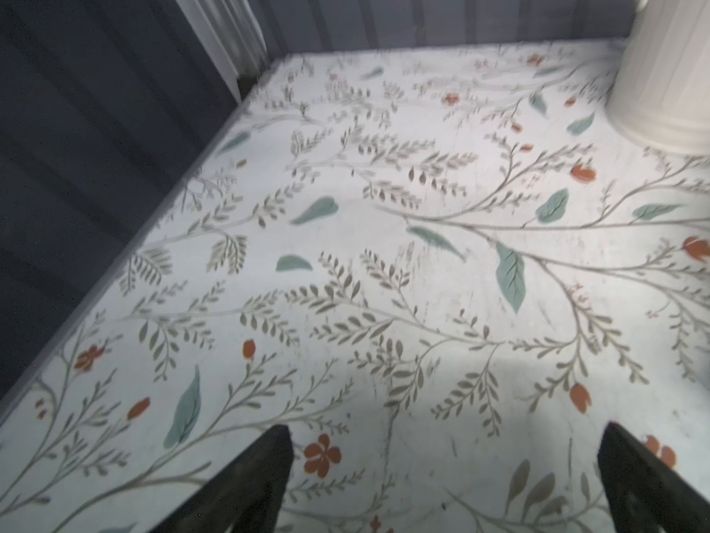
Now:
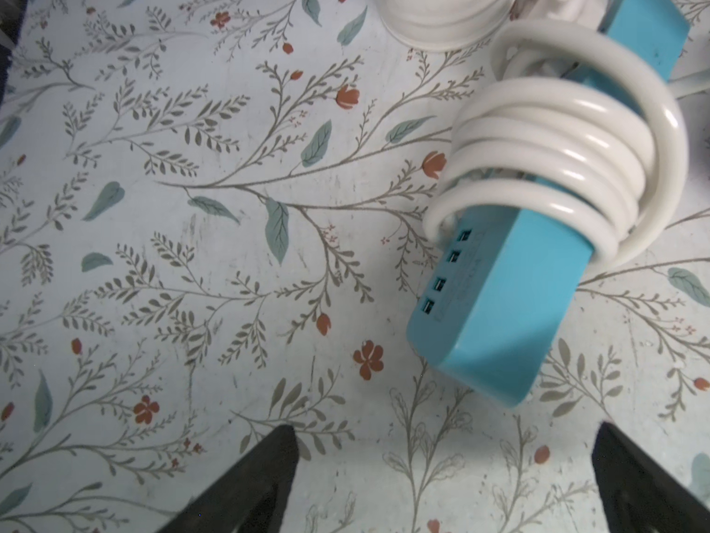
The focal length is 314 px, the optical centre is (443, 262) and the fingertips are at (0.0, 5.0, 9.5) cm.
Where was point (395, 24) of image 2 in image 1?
[637, 124]
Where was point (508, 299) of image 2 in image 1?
out of view
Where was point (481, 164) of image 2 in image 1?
out of view
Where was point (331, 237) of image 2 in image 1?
[579, 296]
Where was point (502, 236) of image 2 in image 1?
out of view
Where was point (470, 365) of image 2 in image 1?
out of view
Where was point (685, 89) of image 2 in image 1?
out of view
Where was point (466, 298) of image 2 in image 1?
out of view
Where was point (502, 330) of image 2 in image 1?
out of view
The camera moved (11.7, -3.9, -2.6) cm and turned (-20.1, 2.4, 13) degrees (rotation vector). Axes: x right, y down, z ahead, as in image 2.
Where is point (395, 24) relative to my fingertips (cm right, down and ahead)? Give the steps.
Same point in image 1: (637, 124)
Lens distortion: small
Corrected for the turn = (637, 124) rotated by (20.1, -2.4, -13) degrees = (614, -88)
Disparity in x = 614 - 395 = 219 px
Pixels from centre = 614 - 443 = 171 px
Depth = (focal length · move right - pixels from centre · move ahead) / disparity = (314 · 11.7 - 171 · (-2.6)) / 219 = (3673.8 - (-444.6)) / 219 = 4118.4 / 219 = 18.8 cm
Right of the camera ≈ -2.9 cm
Down from the camera ≈ -13.4 cm
Offset = (right, down, depth) - fingertips = (-2.9, -13.4, 18.8) - (0.0, 5.0, 9.5) = (-2.9, -18.4, 9.3) cm
Between the fingers? no
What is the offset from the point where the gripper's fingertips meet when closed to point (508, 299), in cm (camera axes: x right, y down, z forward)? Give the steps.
Same point in image 1: out of view, so can't triangulate
Estimated depth ≈ 9.2 cm
Right of the camera = (x - centre x) · depth / focal length = (508 - 443) · 9.2 / 314 = 1.9 cm
Down from the camera = (y - centre y) · depth / focal length = (299 - 262) · 9.2 / 314 = 1.1 cm
Offset = (right, down, depth) - fingertips = (1.9, 1.1, 9.2) - (0.0, 5.0, 9.5) = (1.9, -3.9, -0.3) cm
Between the fingers? no
